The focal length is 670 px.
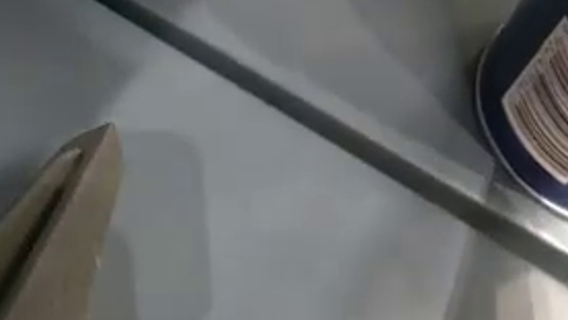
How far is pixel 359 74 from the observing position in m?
0.170

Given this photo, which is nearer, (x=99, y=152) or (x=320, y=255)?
(x=99, y=152)

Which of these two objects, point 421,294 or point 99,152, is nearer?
point 99,152

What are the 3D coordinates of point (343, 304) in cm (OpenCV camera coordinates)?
(1.3, 3.2, 14.6)

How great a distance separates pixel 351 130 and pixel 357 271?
35mm

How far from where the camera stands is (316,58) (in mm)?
171

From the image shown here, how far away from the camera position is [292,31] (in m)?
0.174

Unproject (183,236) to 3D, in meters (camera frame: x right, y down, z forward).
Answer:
(-0.022, 0.017, 0.150)

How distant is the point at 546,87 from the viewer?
0.139 m

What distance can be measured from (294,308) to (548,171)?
66 mm

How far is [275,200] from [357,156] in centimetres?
2.4

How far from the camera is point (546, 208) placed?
6.20 inches

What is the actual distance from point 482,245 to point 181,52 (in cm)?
8.6

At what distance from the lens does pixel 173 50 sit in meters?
0.170

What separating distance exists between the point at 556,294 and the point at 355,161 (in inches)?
2.18

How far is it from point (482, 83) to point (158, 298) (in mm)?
94

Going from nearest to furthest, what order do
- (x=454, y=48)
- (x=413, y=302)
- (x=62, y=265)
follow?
(x=62, y=265) < (x=413, y=302) < (x=454, y=48)

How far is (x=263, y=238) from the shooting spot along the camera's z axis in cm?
15.1

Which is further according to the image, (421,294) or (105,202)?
(421,294)

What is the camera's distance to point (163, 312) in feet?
0.468

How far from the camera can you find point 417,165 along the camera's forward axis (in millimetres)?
160

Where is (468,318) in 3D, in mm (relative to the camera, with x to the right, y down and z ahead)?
(41, 35, 146)

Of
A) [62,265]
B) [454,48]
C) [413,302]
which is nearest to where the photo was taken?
[62,265]
